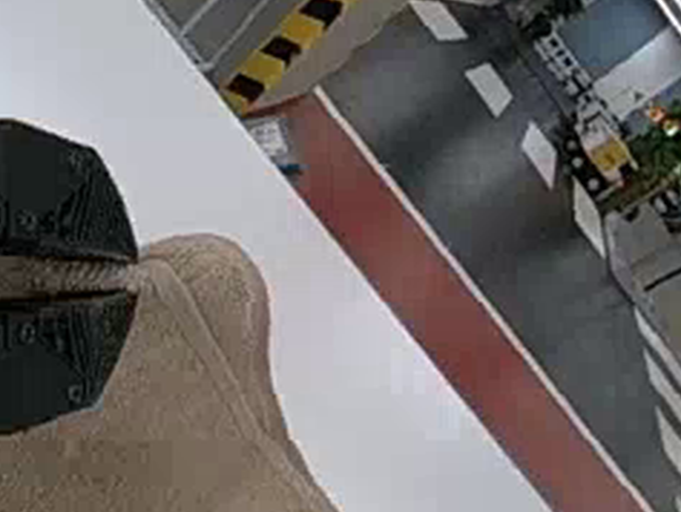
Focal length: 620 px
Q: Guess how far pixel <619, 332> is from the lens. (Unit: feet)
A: 16.6 ft
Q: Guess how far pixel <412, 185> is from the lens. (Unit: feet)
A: 10.7 ft
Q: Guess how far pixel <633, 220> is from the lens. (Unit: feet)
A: 27.0 ft
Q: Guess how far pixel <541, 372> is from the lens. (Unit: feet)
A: 10.4 ft
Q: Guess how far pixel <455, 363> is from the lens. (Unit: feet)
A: 8.1 ft
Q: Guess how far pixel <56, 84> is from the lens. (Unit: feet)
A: 1.3 ft
